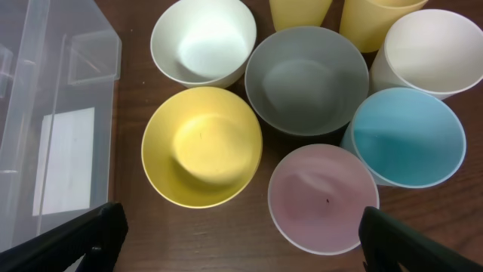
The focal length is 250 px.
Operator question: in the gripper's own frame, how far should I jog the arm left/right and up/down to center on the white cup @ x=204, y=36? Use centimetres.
It's 4.7 centimetres left and 5.5 centimetres up.
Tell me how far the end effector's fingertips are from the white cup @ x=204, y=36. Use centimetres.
It's 27.8 centimetres.
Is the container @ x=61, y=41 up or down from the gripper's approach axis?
You'd move up.
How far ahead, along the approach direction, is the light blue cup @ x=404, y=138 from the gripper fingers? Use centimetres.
13.8 centimetres forward.
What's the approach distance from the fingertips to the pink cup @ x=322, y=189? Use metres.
That'd be 0.132 metres.
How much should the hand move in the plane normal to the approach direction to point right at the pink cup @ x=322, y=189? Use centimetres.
Go 8.4 centimetres right and 8.2 centimetres down.
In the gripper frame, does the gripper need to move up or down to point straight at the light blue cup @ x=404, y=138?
It's down.
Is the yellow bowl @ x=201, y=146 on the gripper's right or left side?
For the yellow bowl @ x=201, y=146, it's left.
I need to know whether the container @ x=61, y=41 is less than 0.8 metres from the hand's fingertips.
Yes
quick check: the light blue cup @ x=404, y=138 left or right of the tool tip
Looks like right.
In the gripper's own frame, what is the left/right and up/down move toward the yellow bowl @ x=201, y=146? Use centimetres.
It's 4.4 centimetres left and 5.7 centimetres down.
